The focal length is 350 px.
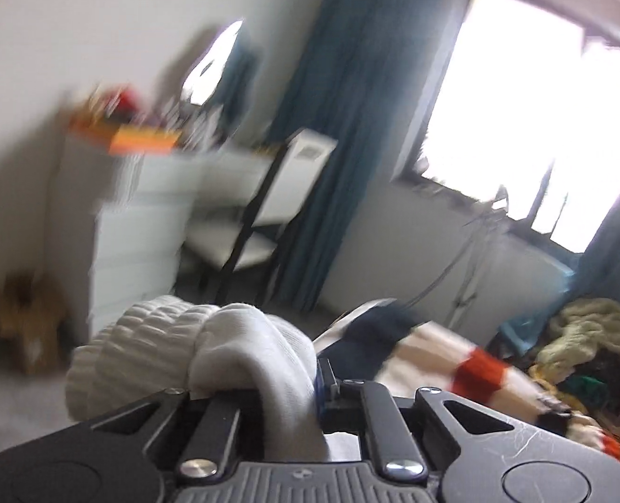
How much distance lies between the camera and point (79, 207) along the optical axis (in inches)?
36.50

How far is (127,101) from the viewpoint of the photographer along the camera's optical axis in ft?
3.495

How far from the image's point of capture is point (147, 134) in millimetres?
1028

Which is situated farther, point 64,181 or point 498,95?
point 498,95

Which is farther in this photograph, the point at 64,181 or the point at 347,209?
the point at 347,209

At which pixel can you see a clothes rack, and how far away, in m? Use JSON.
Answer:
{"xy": [478, 255], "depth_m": 1.641}

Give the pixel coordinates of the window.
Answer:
(524, 133)

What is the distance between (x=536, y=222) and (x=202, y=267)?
1697mm

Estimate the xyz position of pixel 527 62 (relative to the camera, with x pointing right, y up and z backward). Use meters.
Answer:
(1.259, 1.134, -1.519)

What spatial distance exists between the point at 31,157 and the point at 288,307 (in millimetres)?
1547

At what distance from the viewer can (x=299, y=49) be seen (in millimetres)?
1951

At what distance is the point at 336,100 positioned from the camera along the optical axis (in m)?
1.839

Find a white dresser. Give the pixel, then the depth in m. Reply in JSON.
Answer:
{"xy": [134, 217], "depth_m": 1.022}

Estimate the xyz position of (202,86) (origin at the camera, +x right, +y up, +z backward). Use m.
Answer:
(-0.509, 0.804, -1.492)

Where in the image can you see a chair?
(262, 217)

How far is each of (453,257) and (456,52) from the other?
4.031 feet

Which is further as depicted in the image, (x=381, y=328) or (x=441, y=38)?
(x=441, y=38)

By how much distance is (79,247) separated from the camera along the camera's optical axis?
37.45 inches

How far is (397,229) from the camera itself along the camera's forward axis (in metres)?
1.844

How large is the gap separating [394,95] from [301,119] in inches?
22.07

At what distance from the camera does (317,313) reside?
2.041 metres
